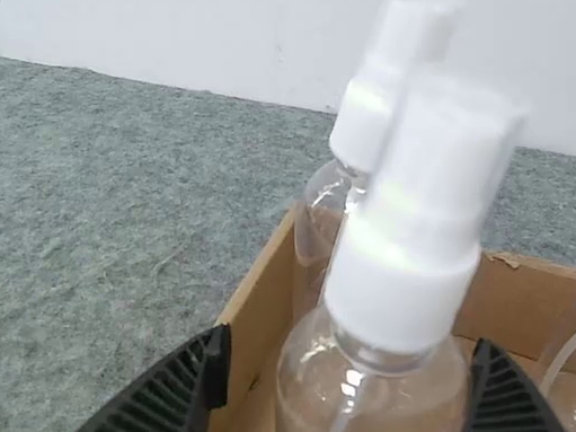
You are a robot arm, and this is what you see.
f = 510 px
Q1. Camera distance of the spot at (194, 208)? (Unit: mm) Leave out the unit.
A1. 289

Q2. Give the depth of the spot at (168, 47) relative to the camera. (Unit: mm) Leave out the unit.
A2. 370

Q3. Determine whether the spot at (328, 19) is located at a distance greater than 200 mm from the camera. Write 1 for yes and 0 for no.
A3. 1

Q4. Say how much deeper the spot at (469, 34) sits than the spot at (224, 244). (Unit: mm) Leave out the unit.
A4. 47

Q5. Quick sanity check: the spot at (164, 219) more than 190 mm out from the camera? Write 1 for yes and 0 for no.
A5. 1

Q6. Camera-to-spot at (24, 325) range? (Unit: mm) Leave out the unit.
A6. 222

